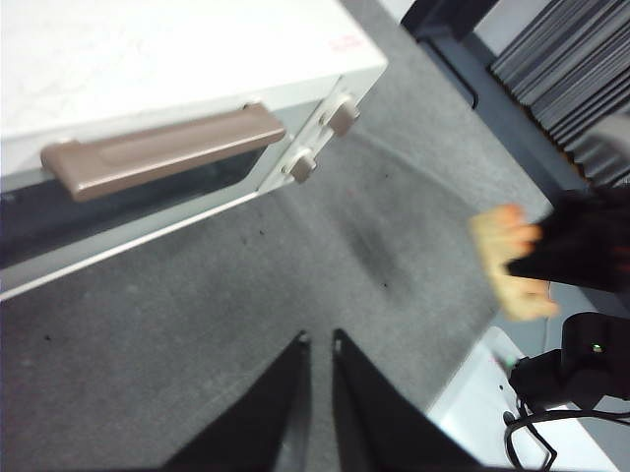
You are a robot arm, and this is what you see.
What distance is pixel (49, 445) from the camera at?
About 29.7 cm.

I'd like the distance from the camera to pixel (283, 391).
8.6 cm.

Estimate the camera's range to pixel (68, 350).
Approximately 33.3 cm.

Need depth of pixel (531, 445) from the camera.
Approximately 52.3 cm.

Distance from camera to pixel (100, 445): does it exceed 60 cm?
no

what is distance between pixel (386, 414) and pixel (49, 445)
Somewhere around 31.2 cm.

